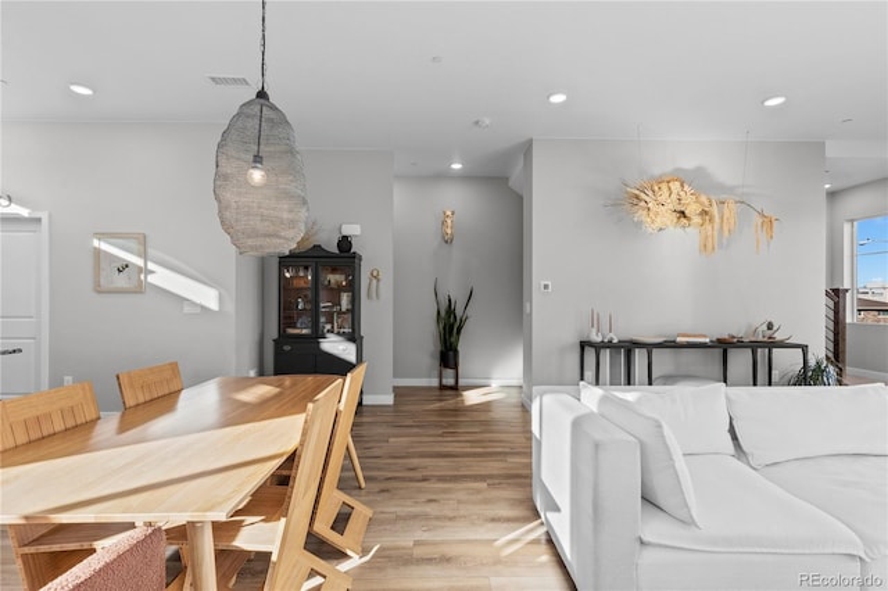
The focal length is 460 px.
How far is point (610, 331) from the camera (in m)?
4.617
